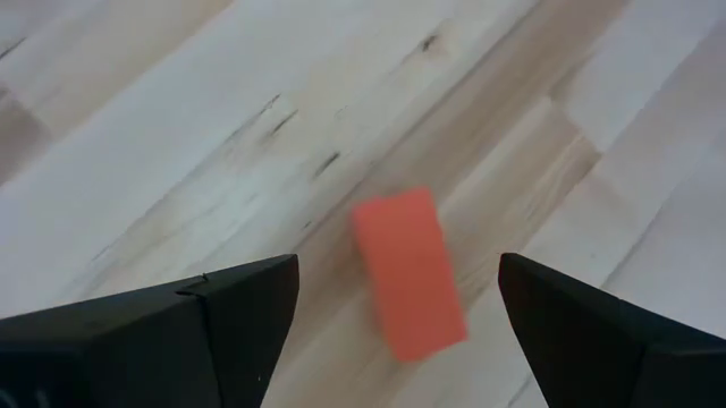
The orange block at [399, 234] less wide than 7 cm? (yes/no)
Yes

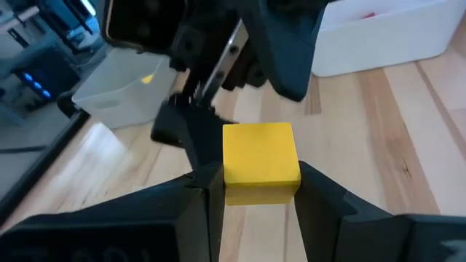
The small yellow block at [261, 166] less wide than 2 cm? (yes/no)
No

